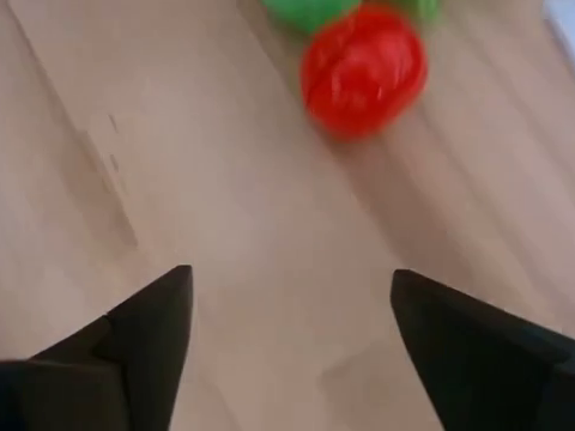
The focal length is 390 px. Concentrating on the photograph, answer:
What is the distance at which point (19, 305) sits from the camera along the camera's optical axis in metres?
0.203

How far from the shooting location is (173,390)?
0.084 meters

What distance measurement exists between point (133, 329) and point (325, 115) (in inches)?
5.22

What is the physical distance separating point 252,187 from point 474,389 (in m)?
0.147

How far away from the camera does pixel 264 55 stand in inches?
8.37

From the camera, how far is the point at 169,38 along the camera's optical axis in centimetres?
21.6

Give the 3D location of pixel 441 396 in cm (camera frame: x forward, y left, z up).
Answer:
(8.8, -3.4, -4.0)

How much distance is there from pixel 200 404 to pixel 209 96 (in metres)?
0.164

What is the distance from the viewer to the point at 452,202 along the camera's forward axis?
0.201 m

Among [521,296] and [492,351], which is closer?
[492,351]

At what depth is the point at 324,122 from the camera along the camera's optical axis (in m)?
0.178

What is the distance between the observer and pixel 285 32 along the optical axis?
8.40 inches

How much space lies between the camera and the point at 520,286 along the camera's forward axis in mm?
196

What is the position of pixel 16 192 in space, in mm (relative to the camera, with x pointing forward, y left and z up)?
(210, 157, 14)

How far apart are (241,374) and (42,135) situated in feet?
0.575

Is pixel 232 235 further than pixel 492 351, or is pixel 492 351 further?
pixel 232 235

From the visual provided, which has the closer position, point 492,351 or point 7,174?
point 492,351
